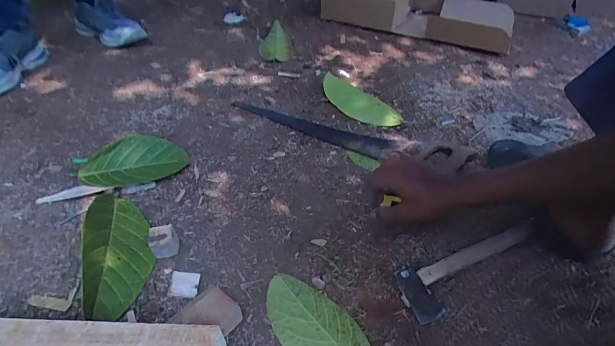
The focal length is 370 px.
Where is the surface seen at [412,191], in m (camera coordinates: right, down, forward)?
(0.140, 0.025, 0.495)

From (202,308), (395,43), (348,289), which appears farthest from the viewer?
(395,43)

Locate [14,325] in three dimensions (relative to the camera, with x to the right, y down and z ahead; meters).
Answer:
(-0.281, 0.146, 0.354)

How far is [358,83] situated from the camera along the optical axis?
3.143 ft

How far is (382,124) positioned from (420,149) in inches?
4.78

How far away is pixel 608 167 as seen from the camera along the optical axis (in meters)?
0.420

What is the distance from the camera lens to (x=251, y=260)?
1.781ft

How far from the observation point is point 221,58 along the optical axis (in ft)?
3.364

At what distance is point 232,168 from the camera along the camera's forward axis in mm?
686

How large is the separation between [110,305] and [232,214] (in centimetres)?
21.2

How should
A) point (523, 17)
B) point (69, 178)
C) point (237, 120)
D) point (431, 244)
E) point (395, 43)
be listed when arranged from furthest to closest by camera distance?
point (523, 17), point (395, 43), point (237, 120), point (69, 178), point (431, 244)

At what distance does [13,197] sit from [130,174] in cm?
18.1

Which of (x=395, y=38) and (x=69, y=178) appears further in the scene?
(x=395, y=38)

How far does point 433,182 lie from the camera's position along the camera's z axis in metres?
0.492

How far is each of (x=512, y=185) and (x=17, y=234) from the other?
0.706m

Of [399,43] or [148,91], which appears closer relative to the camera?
[148,91]

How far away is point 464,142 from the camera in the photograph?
764mm

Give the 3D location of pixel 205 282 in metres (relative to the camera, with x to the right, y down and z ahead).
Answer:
(-0.141, 0.151, 0.510)

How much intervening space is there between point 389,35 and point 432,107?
1.364 feet

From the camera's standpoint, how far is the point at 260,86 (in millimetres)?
934

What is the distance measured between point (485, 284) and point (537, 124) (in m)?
0.487

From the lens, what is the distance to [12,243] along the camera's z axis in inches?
21.40

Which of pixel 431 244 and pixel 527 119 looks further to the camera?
pixel 527 119
